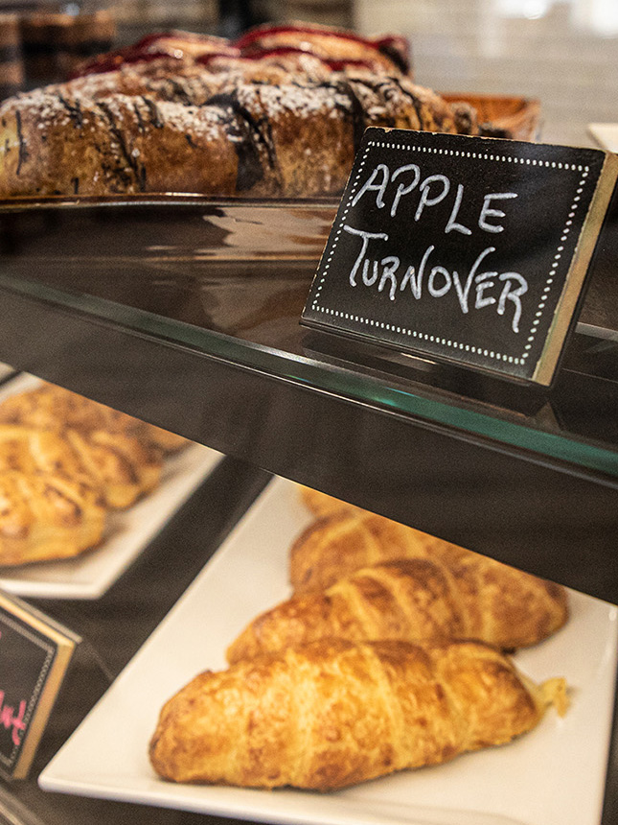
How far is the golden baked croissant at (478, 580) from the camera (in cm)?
43.1
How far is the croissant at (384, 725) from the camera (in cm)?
34.6
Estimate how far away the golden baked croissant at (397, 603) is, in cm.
39.9
